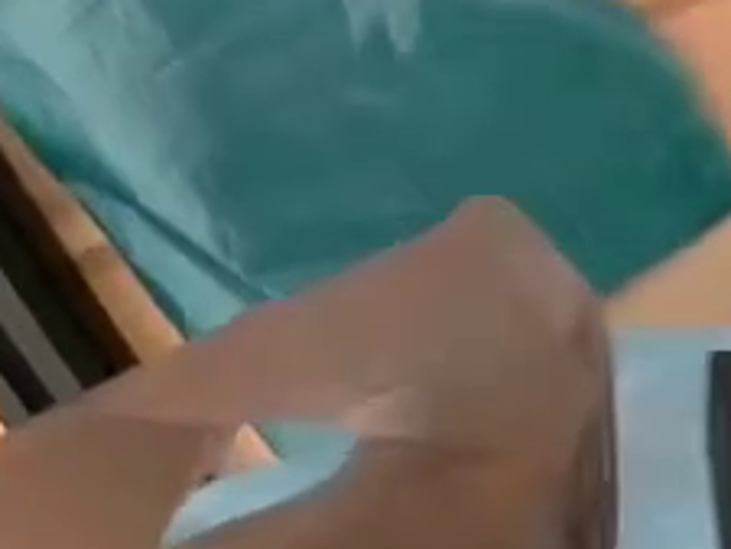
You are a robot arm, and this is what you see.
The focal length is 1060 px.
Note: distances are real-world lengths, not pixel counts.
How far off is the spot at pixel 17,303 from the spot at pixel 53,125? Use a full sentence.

Going straight from the spot at pixel 53,125 to the spot at pixel 17,303 covers 4.1 centimetres.

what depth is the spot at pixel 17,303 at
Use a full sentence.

Judging by eye, the spot at pixel 17,303 is 21.9 centimetres from the camera.

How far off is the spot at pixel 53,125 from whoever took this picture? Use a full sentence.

In this image, the depth of the spot at pixel 53,125 is roughly 19.6 centimetres.

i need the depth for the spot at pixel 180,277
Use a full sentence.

The spot at pixel 180,277 lies at roughly 21.1 centimetres from the camera.

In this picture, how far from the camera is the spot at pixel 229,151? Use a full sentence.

The camera is separated from the spot at pixel 229,151 by 19.4 centimetres.

